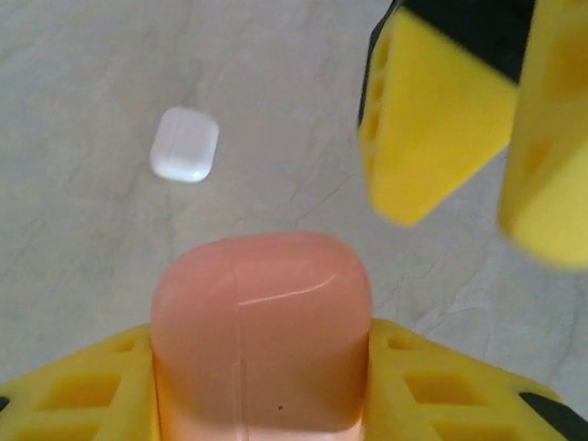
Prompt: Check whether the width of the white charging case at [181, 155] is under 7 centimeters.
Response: yes

